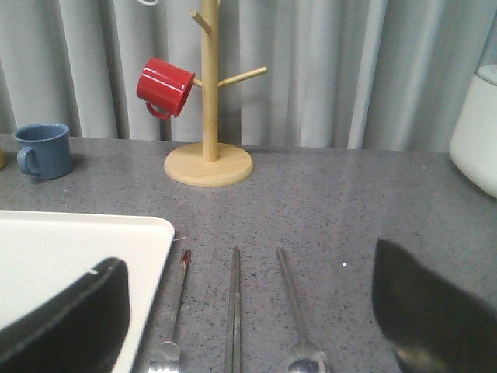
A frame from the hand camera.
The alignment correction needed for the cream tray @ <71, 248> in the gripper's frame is 21 cm left and 16 cm down.
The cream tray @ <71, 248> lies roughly 39 cm from the fingertips.
